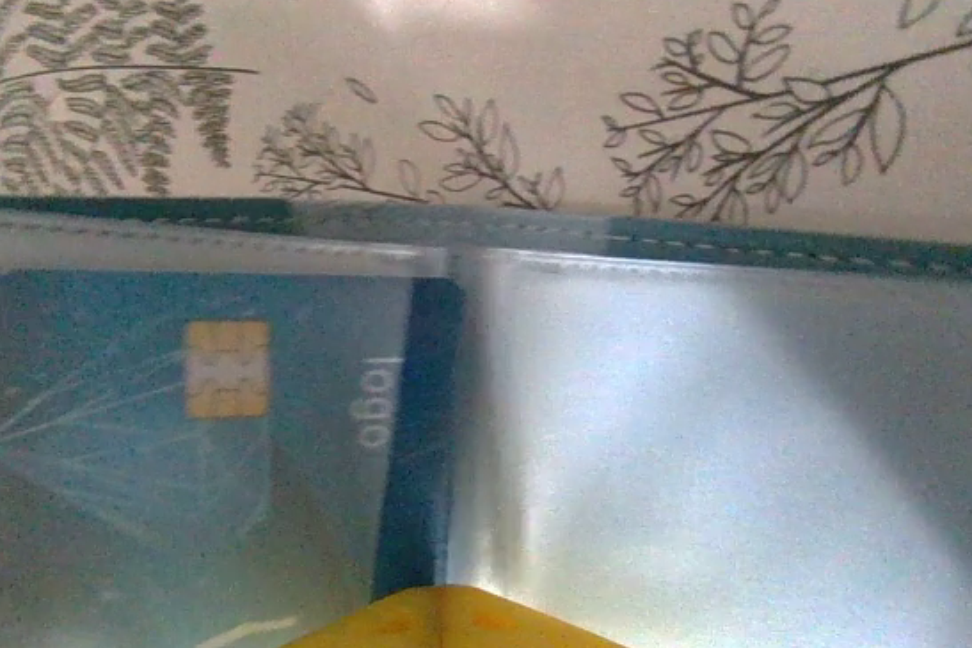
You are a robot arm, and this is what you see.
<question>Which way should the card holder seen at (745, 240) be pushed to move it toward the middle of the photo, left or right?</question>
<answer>left</answer>
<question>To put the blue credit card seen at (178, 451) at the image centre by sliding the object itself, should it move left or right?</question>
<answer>right</answer>
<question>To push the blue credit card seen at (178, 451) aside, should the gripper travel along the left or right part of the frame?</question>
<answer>left</answer>
